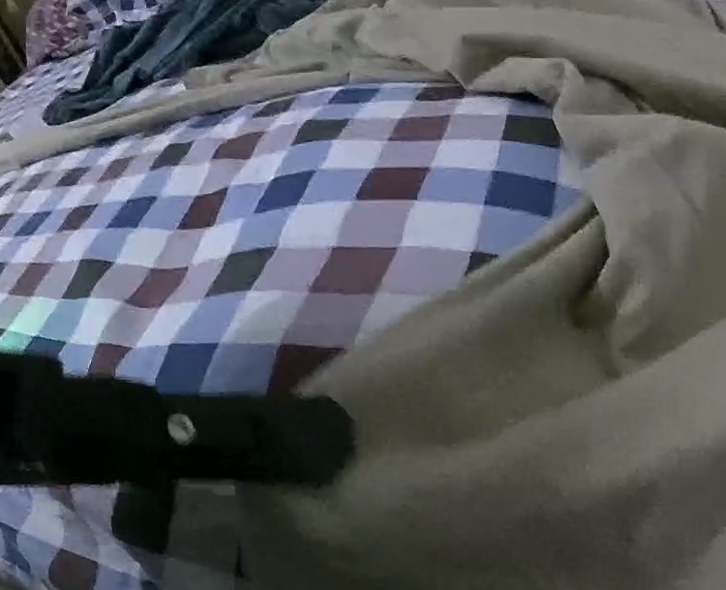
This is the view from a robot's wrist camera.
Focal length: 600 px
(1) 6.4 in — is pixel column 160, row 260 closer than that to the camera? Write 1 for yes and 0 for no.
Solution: 0
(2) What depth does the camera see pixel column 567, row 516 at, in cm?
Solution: Depth: 11.9 cm.
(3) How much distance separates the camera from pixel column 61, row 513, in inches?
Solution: I'd say 8.0 in.
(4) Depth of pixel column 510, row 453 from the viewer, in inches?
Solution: 5.0 in, roughly.
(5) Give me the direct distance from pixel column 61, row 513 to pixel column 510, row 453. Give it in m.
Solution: It's about 0.177 m.
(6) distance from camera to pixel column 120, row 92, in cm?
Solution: 56.4 cm, roughly.
